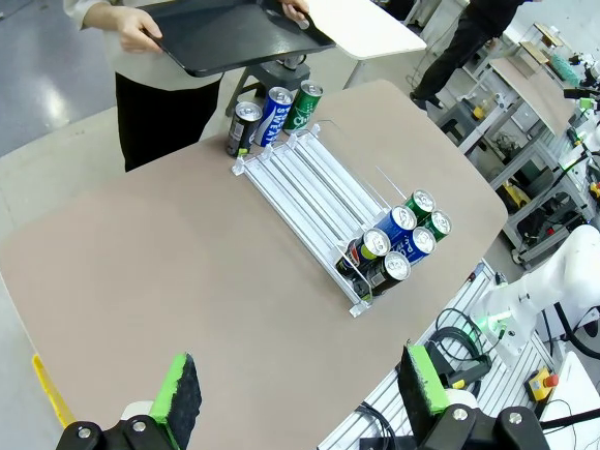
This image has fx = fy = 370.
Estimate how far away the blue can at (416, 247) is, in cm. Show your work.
Actual size ≈ 5.1 cm
Endpoints: (406, 234), (424, 257)
Size in pixels = √((424 - 406)² + (257 - 234)²) = 29 px
Depth = focal length × actual size / size in pixels = 370 × 5.1 / 29 = 65.1 cm
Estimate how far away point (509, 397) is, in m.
0.877
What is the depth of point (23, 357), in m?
1.171
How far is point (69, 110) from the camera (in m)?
1.760
